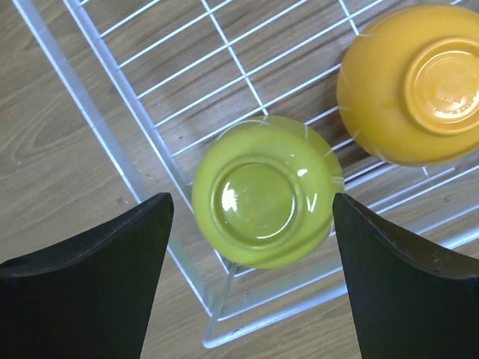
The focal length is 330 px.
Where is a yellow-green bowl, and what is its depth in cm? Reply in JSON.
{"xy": [268, 180], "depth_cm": 20.6}
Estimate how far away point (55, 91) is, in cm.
30.7
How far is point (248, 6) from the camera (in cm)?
28.1
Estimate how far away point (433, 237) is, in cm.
30.2
